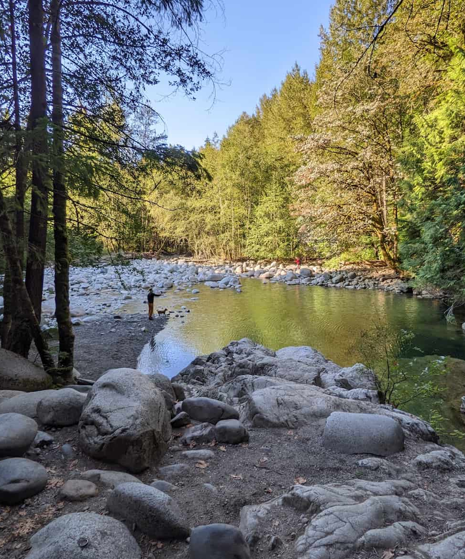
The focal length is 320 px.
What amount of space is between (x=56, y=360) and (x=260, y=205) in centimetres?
2243

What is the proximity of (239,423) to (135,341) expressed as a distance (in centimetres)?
629

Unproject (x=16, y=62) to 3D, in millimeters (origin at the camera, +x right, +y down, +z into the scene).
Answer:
(-2714, -2730, 4088)

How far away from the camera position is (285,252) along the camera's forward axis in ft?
82.9

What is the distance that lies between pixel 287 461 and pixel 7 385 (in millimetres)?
3172

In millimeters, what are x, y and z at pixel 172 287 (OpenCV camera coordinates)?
(-3277, 448, 17817)

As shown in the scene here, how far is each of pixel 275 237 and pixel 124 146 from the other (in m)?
21.7

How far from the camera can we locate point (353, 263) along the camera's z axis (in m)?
19.0

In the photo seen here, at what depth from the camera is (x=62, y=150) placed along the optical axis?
339 centimetres

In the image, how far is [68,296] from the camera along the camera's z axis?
15.4 feet

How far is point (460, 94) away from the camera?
920 cm

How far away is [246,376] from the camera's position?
5086mm

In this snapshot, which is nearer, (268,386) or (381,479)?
(381,479)

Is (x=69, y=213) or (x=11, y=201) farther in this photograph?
(x=69, y=213)

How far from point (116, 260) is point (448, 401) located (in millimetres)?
5479

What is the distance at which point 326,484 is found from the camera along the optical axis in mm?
2327

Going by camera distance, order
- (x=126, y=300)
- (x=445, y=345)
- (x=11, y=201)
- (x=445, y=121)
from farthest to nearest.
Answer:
(x=126, y=300) > (x=445, y=121) > (x=445, y=345) > (x=11, y=201)

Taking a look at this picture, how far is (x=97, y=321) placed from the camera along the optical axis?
34.6 feet

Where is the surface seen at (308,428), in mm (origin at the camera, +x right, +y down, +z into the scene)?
(787, 1540, 3334)

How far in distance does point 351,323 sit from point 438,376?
4110 millimetres

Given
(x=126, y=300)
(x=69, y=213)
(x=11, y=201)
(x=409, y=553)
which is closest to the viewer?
(x=409, y=553)

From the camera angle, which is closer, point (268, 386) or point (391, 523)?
point (391, 523)

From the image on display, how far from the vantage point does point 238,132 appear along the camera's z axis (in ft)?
101
